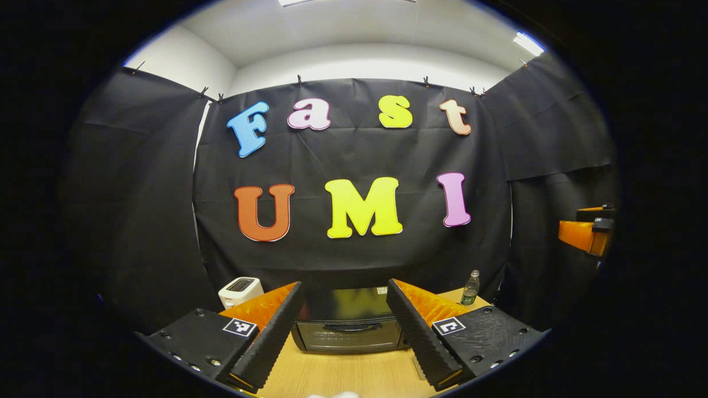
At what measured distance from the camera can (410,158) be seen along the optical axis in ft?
2.609

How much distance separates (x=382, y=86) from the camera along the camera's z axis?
82.5 centimetres

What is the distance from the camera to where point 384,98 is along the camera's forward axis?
817 millimetres

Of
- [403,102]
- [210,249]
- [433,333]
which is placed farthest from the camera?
[403,102]

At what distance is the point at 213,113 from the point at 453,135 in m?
1.350

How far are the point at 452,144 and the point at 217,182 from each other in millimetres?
1187

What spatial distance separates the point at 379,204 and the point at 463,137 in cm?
62.0

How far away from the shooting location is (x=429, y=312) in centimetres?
8.2

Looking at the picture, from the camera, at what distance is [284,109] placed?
778mm

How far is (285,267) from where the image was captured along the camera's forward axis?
0.695m

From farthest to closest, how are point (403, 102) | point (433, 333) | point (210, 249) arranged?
point (403, 102) > point (210, 249) > point (433, 333)

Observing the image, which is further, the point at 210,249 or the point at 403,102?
the point at 403,102

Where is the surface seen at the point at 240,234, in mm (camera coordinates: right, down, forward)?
(-507, 176, 698)

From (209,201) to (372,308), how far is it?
0.854 meters

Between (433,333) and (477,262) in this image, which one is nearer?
(433,333)

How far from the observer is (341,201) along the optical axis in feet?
2.458

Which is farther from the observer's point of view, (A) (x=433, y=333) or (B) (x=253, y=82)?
(B) (x=253, y=82)

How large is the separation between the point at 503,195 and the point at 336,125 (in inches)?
36.14

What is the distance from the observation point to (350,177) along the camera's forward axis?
772 mm

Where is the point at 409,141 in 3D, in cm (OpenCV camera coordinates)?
(26.0, -30.8, 80.0)

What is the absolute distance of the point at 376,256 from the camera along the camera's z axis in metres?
0.719

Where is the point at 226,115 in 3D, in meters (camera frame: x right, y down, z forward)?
(-0.709, -0.547, 0.748)

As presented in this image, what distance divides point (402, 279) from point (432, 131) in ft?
2.639
